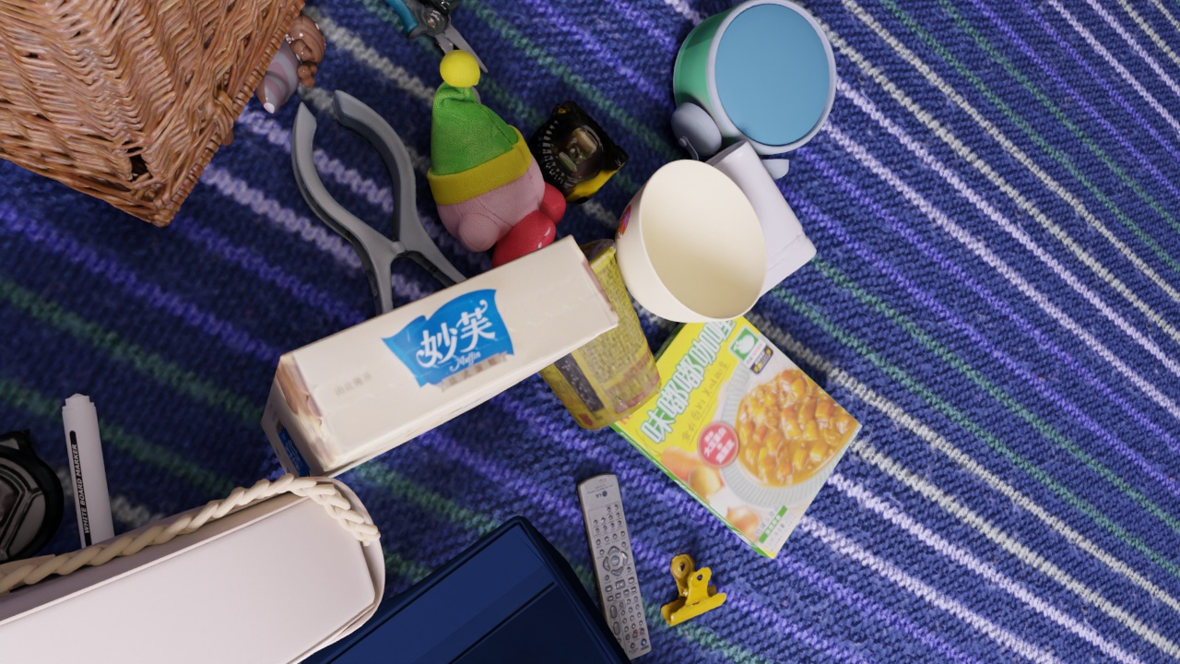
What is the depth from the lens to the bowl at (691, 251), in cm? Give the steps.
Opposite edges: (691, 160), (691, 322)
True size across the view ≈ 11.9 cm
Apparent size = 322 - 160 = 162 px
Focal length ≈ 850 px
Depth = focal length * true size / apparent size = 850 * 11.9 / 162 = 62.4 cm
